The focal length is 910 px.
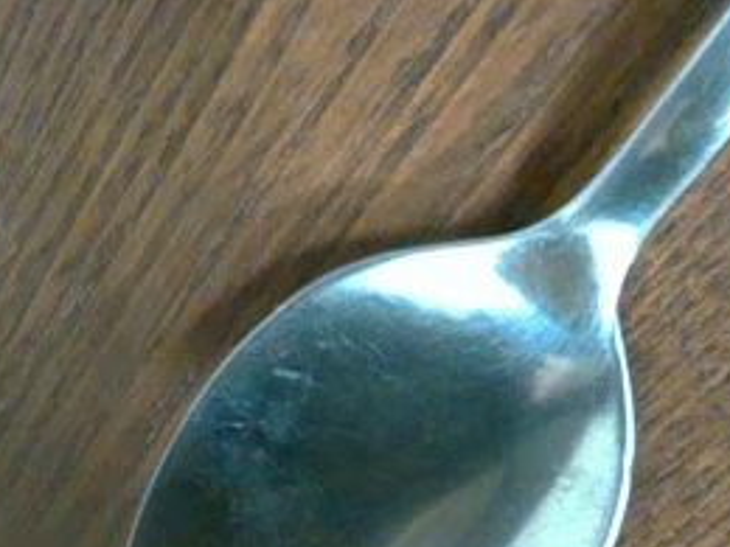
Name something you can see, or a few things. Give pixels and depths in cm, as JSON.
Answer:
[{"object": "spoon", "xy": [380, 528], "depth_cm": 8.7}]

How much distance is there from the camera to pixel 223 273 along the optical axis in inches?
3.83

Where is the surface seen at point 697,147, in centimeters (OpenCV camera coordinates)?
(2.7, -1.0, 7.9)

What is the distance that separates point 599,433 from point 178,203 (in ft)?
0.16

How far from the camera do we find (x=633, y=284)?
0.08 metres

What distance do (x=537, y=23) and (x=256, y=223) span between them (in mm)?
33

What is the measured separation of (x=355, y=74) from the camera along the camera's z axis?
87mm

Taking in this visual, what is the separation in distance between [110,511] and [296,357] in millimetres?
42

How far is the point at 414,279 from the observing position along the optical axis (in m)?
0.08

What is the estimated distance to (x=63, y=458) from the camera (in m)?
0.11

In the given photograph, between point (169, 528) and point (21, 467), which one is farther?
point (21, 467)

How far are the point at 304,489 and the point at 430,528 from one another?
0.041 feet

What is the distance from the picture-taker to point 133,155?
9.7 centimetres

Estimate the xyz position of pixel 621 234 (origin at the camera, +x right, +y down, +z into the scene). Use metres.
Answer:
(0.022, -0.003, 0.083)

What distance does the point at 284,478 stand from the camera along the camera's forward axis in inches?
3.47

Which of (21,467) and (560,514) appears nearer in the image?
(560,514)

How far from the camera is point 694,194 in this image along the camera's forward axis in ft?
0.27
